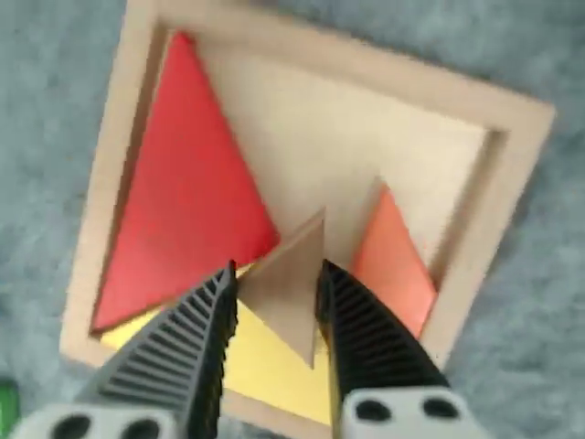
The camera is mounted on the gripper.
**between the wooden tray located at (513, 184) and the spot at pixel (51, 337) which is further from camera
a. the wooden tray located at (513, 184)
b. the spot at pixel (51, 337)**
b. the spot at pixel (51, 337)

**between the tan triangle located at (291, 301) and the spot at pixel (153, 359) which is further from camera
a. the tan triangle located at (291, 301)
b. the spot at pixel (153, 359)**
a. the tan triangle located at (291, 301)

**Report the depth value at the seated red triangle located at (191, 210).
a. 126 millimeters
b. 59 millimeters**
a. 126 millimeters

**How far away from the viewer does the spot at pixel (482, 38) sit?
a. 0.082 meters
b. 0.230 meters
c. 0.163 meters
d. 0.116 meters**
d. 0.116 meters

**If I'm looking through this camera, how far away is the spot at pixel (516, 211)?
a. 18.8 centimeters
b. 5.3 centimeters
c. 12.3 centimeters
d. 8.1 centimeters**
c. 12.3 centimeters

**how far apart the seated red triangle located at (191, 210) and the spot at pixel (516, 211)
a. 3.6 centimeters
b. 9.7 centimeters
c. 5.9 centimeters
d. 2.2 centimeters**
b. 9.7 centimeters

